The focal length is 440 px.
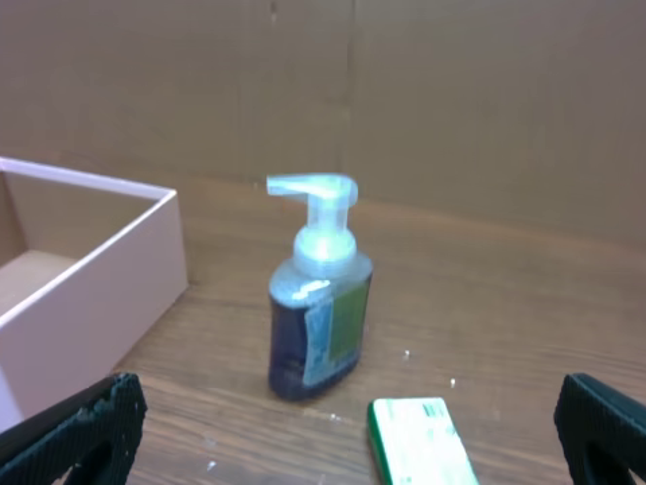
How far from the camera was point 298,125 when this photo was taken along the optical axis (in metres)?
0.604

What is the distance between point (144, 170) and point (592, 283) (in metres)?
0.634

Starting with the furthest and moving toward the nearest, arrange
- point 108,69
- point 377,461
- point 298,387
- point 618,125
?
point 108,69 → point 618,125 → point 298,387 → point 377,461

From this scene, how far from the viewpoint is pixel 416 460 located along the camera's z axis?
0.263m

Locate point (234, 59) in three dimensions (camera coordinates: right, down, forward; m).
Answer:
(-0.115, -0.240, 0.578)

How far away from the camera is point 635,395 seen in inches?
13.87

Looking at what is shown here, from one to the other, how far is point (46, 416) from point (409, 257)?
0.461m

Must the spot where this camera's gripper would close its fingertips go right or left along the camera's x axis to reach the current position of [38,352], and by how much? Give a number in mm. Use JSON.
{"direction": "left", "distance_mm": 173}

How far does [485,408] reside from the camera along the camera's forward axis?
33.2cm

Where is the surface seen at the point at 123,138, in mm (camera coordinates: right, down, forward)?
(-303, -159, 677)

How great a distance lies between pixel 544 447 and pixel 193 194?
50.7 centimetres

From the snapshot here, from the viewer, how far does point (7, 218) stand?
0.436 meters

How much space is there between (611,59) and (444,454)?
0.477 metres

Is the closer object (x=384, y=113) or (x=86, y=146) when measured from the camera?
(x=384, y=113)

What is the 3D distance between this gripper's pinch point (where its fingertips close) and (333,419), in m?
0.243

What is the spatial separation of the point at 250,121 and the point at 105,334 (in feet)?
1.248

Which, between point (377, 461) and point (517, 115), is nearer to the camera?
point (377, 461)

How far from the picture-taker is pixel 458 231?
22.83 inches

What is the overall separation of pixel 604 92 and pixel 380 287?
0.358 meters

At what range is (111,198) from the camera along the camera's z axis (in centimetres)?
40.6

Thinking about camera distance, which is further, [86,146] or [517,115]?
[86,146]

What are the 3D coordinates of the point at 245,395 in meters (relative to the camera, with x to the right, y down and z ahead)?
(-0.058, 0.115, 0.332)

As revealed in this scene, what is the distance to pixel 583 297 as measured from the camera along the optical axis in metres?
0.467

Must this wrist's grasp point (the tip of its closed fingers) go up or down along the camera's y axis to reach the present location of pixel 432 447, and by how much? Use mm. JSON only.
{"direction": "down", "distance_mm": 95}

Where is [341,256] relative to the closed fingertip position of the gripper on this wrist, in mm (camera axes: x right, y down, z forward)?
(8, -25, 190)

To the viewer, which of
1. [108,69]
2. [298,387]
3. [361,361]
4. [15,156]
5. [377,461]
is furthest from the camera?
[15,156]

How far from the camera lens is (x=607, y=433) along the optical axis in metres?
0.074
